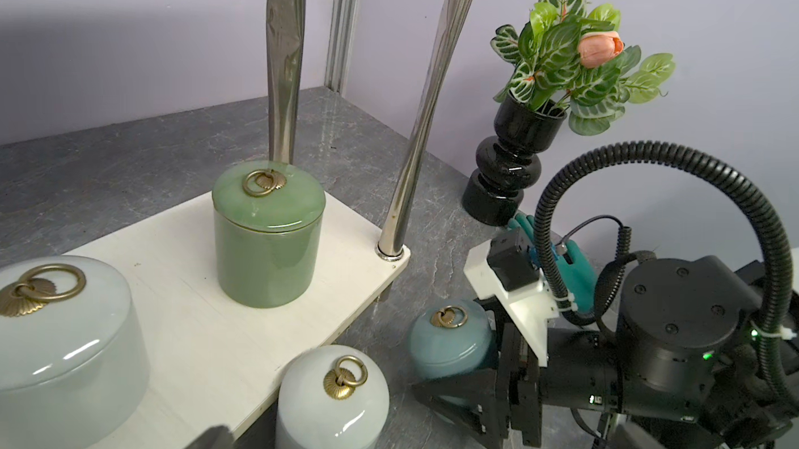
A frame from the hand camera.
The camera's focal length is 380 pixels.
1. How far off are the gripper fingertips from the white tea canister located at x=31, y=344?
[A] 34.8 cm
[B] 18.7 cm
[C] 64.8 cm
[B]
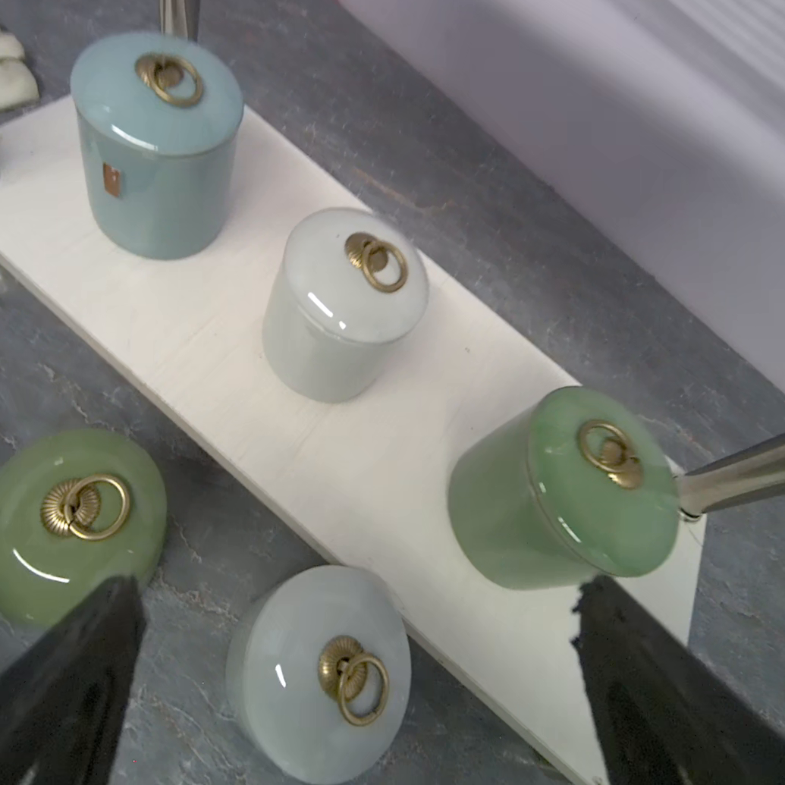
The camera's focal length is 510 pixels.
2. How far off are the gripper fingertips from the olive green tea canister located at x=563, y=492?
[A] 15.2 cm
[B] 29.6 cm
[A]
